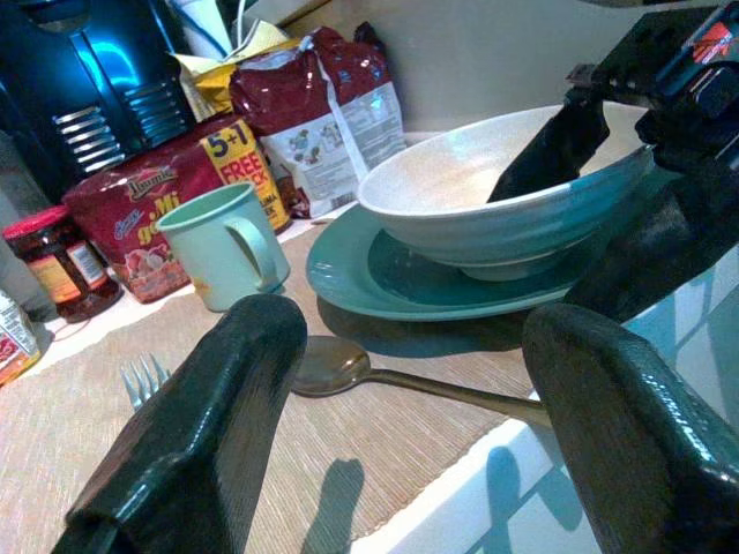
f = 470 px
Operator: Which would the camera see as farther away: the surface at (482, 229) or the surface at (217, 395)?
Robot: The surface at (482, 229).
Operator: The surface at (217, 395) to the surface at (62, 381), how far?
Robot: 37.0 centimetres.
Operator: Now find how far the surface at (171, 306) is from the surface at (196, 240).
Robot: 11.0 centimetres.
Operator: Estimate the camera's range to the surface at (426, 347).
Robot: 24.4 centimetres.
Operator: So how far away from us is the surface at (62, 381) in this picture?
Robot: 35.9 centimetres.
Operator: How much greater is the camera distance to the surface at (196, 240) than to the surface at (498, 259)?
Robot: 11.6 centimetres.
